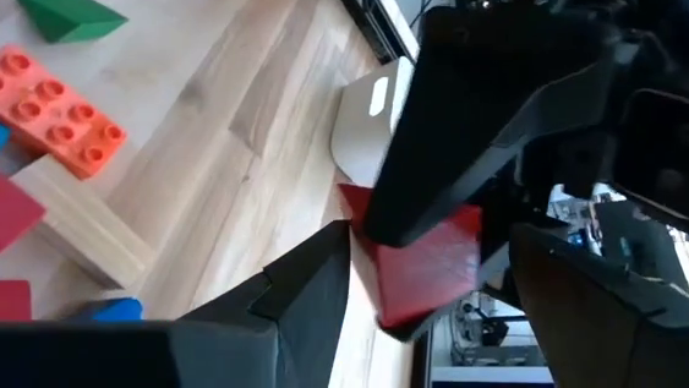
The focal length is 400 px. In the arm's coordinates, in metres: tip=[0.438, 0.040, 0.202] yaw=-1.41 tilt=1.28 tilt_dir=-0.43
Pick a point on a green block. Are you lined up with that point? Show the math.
Green block: at (71, 18)
Spot straight below the gripper: (435, 237)
Offset right in the picture ≈ -0.060 m
Offset up in the picture ≈ 0.132 m
Picture right, in the arm's axes = (cos(yaw), sin(yaw)) = (cos(-1.41), sin(-1.41)) = (0.160, -0.987)
Picture up, in the arm's axes = (-sin(yaw), cos(yaw)) = (0.987, 0.160)
Move = offset right * picture right + offset up * picture up = -0.060 * (0.160, -0.987) + 0.132 * (0.987, 0.160) = (0.121, 0.080) m
New position = tip + move = (0.438, 0.040) + (0.121, 0.080) = (0.559, 0.120) m
Distance to move = sqrt(0.121^2 + 0.080^2) = 0.145 m
Lined up (within 0.02 m)? 0.145 >= 0.02, so no
